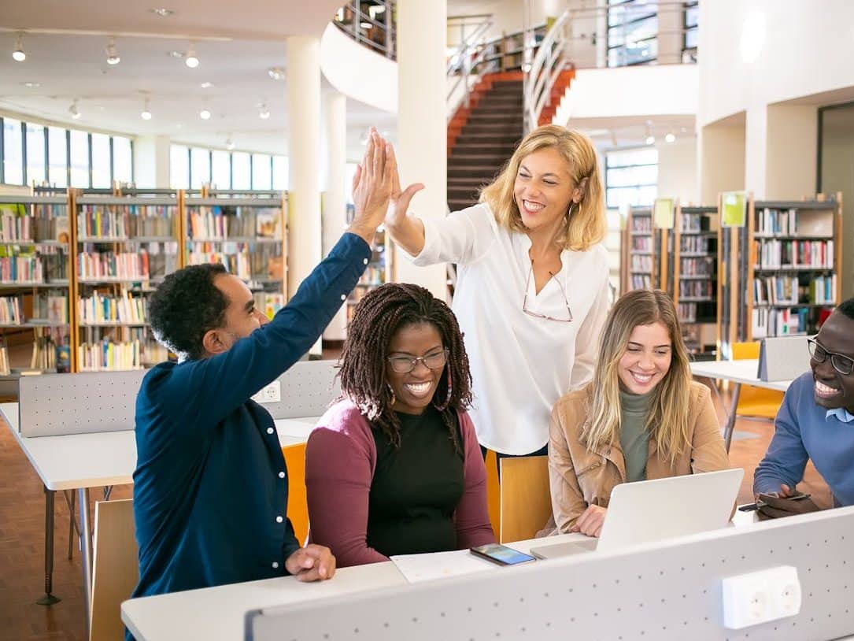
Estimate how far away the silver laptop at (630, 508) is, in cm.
175.6
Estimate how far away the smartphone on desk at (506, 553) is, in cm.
198.7
